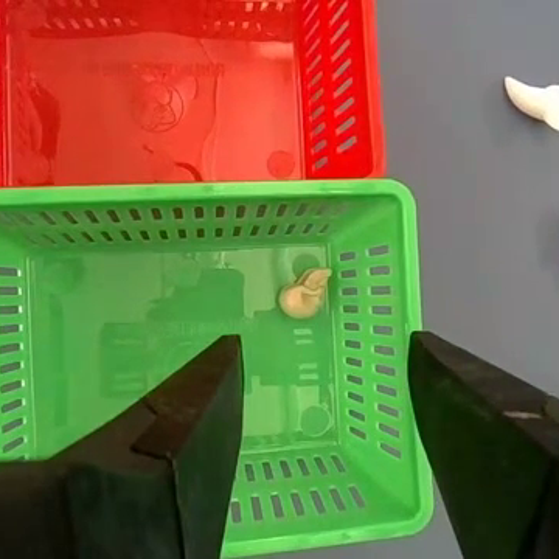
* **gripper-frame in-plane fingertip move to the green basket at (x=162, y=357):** 5.7 cm left, 4.6 cm down
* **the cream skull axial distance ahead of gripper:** 9.0 cm
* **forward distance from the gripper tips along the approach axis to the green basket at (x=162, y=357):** 8.5 cm
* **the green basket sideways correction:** 5.7 cm left
